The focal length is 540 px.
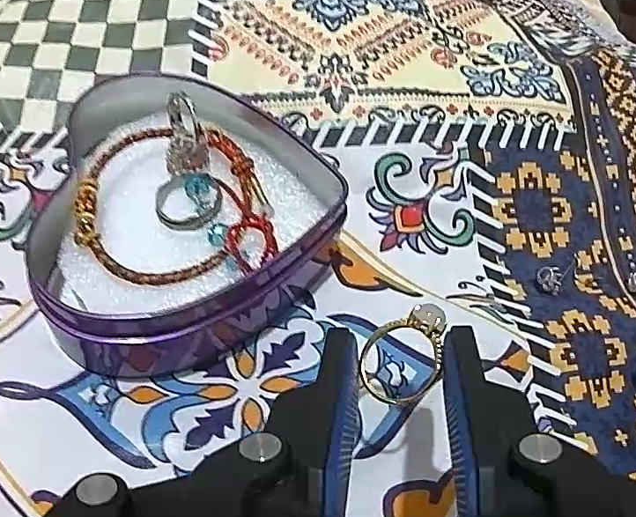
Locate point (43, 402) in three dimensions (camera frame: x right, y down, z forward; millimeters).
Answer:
(-82, 43, 141)

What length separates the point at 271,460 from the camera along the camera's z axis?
0.264 ft

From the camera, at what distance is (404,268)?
0.660 ft

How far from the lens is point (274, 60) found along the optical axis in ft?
0.733

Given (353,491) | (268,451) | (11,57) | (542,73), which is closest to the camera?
(268,451)

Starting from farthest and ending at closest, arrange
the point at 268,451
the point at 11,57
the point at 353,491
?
the point at 11,57 → the point at 353,491 → the point at 268,451

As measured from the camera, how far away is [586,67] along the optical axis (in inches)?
9.72

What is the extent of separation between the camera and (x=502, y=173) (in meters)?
0.220

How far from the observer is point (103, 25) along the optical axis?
22.1 centimetres

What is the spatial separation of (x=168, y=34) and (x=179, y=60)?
0.050 ft

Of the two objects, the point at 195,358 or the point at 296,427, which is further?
the point at 195,358

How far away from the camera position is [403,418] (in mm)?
159

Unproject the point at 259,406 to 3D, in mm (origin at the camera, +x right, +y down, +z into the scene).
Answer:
(-18, 43, 152)

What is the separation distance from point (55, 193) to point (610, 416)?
20.2cm

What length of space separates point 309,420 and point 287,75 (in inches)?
6.60

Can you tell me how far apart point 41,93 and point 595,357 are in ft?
0.814

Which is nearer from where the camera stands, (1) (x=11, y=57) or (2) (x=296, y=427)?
(2) (x=296, y=427)

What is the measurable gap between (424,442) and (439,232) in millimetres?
90

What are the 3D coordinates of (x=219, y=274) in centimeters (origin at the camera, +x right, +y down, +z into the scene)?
(-2.8, 0.5, 15.5)

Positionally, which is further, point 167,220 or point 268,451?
point 167,220

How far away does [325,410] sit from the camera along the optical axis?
0.093 metres

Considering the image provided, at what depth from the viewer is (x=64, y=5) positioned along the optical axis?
0.218m

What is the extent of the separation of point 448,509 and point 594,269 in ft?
0.436
